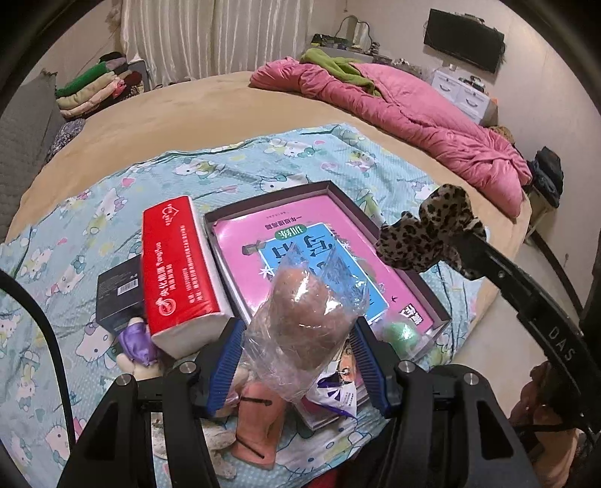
What's the depth of the surface at x=438, y=241 in this frame? around 13.9 cm
What distance is there between the surface at x=371, y=435 and the surface at x=299, y=241? around 28.6 cm
Check whether the distance from the camera to the surface at x=273, y=383 is below 15 cm. yes
How far away from the viewer does the surface at x=430, y=289 sit? around 27.7 cm
what depth is the surface at x=371, y=435 at around 21.4 cm
